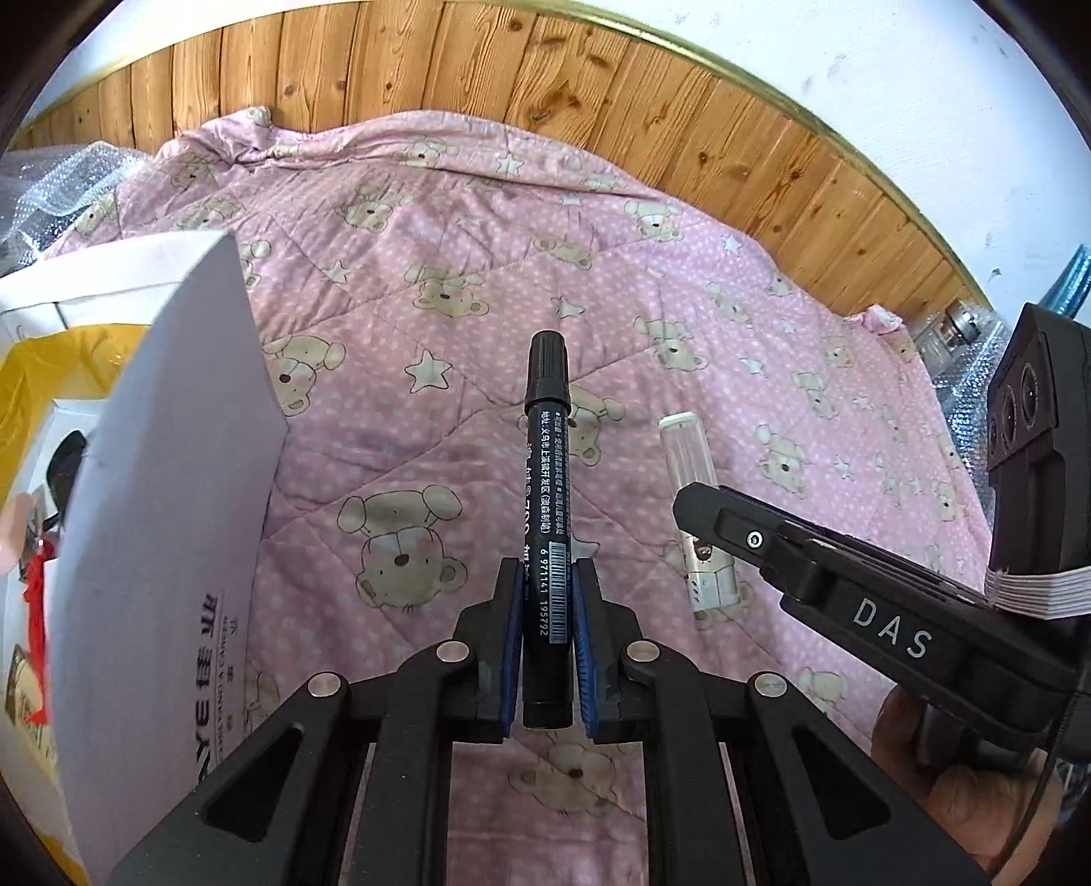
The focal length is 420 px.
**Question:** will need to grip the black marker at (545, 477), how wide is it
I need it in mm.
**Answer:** 13 millimetres

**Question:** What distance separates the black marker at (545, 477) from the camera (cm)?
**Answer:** 12.8 centimetres

